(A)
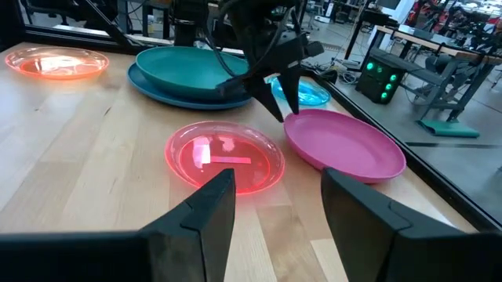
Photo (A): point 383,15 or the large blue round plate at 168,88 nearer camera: The large blue round plate at 168,88.
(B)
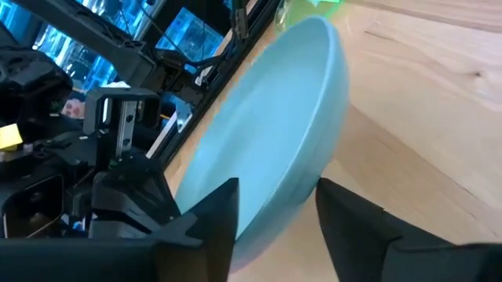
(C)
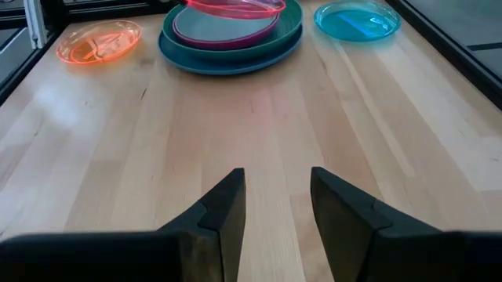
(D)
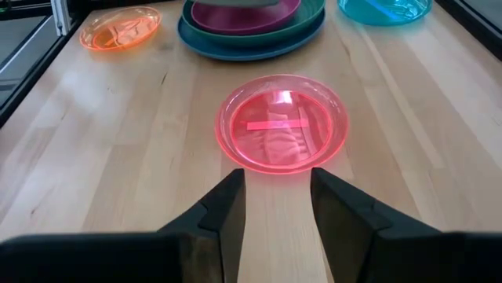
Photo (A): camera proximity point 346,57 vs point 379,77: Point 379,77.
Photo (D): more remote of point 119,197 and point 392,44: Point 392,44.
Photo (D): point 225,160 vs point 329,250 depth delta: 21 cm.
